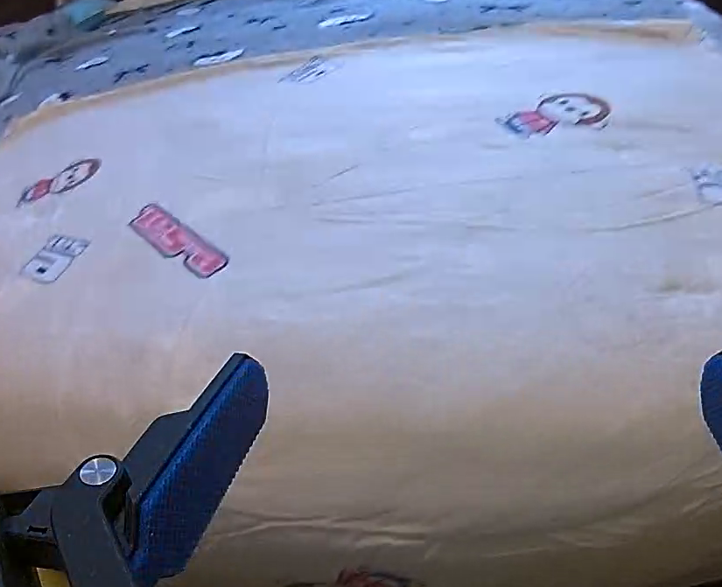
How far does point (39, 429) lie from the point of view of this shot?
approx. 33.3 cm
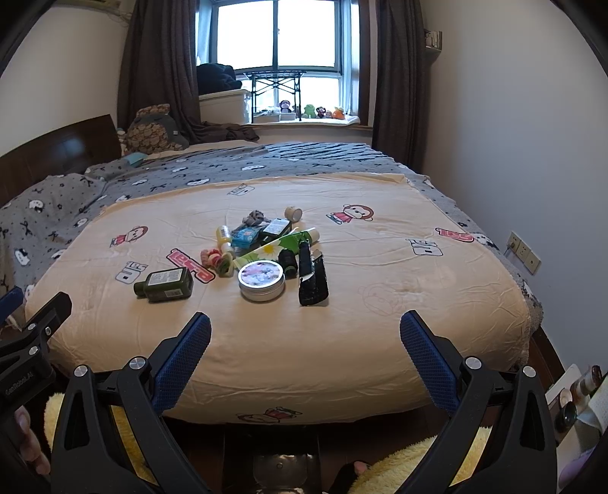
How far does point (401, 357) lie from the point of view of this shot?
approx. 26.6 cm
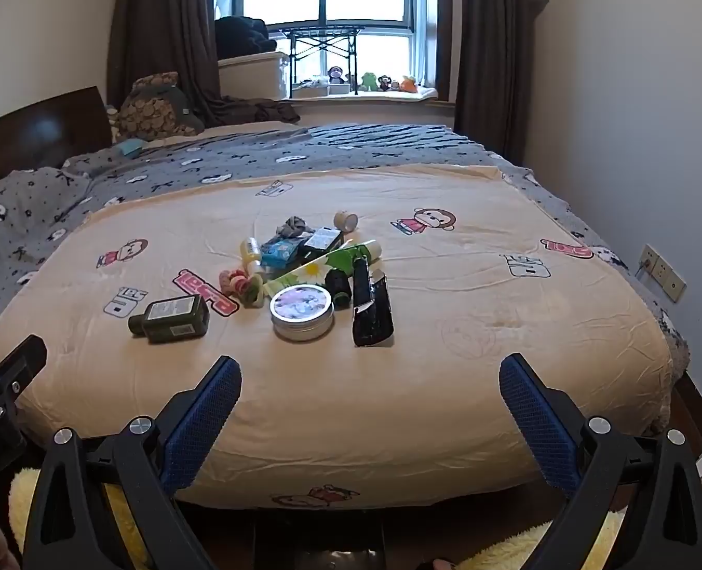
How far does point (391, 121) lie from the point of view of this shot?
approx. 170.9 cm
